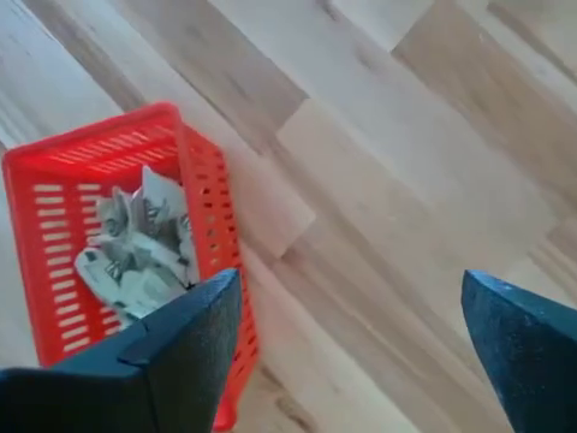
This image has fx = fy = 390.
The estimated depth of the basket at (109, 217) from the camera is 9.7 inches.
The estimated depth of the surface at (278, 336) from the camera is 9.2 inches.
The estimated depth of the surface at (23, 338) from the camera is 12.2 inches.
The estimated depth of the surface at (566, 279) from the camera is 7.0 inches.
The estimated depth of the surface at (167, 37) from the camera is 9.8 inches.
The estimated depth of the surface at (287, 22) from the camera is 8.7 inches.
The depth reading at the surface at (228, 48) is 9.2 inches.
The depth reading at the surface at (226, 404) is 7.2 inches.
